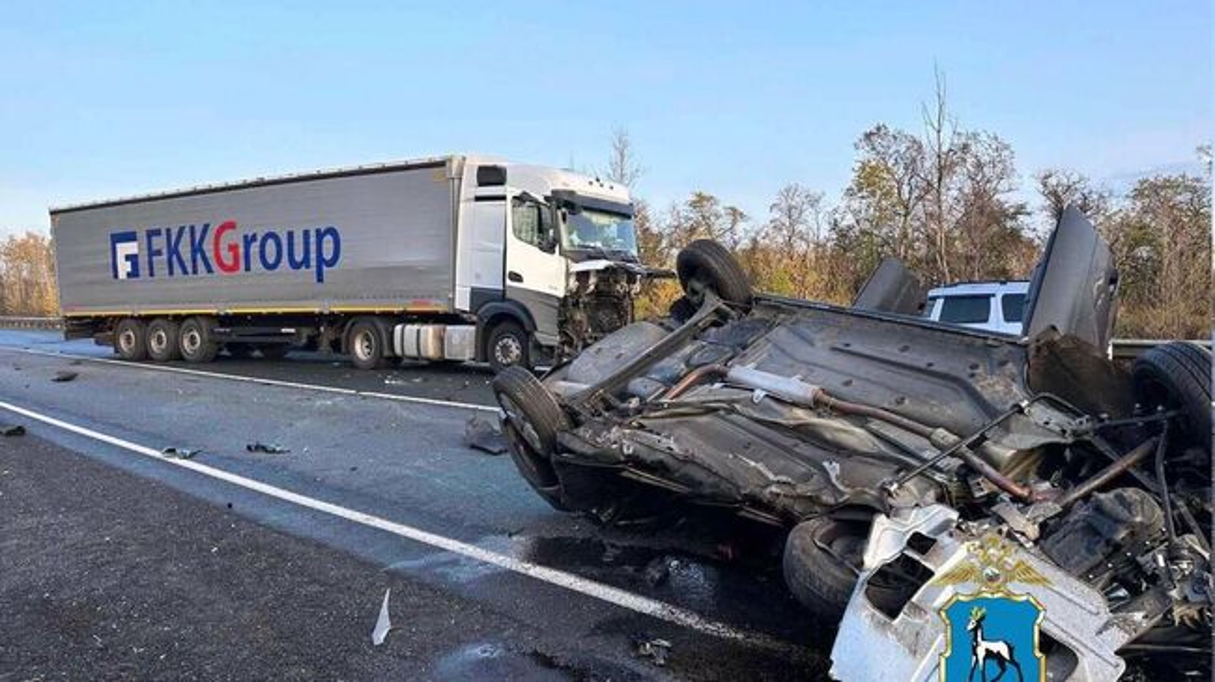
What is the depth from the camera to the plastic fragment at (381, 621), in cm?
349.2
